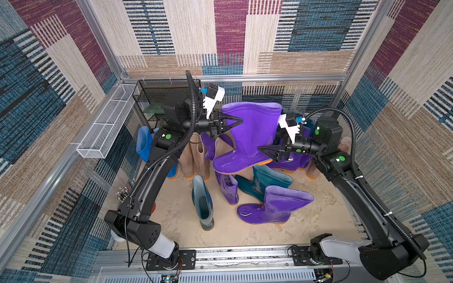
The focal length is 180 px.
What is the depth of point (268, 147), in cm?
56.4
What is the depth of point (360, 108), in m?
0.899
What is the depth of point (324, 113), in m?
1.183
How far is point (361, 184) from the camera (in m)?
0.451
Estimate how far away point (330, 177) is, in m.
0.504
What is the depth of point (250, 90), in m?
1.048
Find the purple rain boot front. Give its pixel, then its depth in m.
(285, 198), 0.642 m
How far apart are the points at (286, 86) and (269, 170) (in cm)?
56.7
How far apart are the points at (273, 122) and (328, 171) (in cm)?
20.5
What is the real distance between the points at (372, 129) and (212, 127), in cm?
77.7
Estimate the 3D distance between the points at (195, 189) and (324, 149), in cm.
47.0
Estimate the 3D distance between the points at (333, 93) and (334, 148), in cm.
71.6
